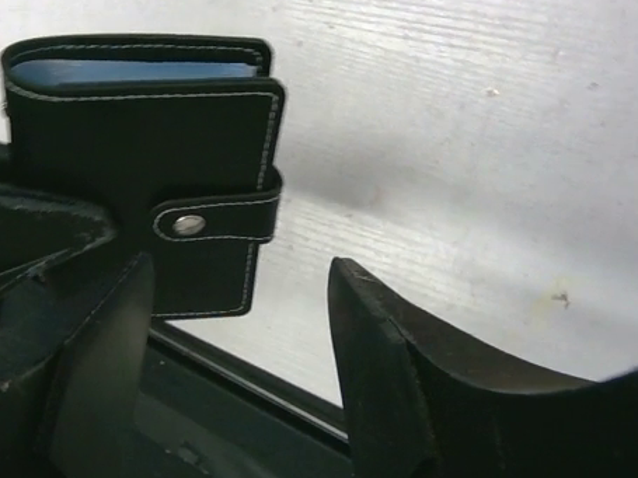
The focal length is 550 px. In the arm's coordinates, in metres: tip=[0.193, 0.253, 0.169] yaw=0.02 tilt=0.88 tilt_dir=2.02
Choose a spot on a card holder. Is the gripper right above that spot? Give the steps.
Card holder: pixel (157, 128)
Where the gripper would land: (381, 204)
Error right in the image ≈ -0.021 m
Error up in the image ≈ 0.036 m
Image right, in the arm's axes = (cos(yaw), sin(yaw)) = (cos(0.02), sin(0.02)) = (1.000, 0.020)
Image up, in the arm's axes = (-sin(yaw), cos(yaw)) = (-0.020, 1.000)
Move = error right · image right + error up · image up = -0.021 · (1.000, 0.020) + 0.036 · (-0.020, 1.000) = (-0.022, 0.036) m
New position = tip + move = (0.193, 0.253) + (-0.022, 0.036) = (0.171, 0.289) m
Length of the move = √((-0.022)² + 0.036²) = 0.042 m
Lined up (within 0.02 m)? 0.042 ≥ 0.02, so no
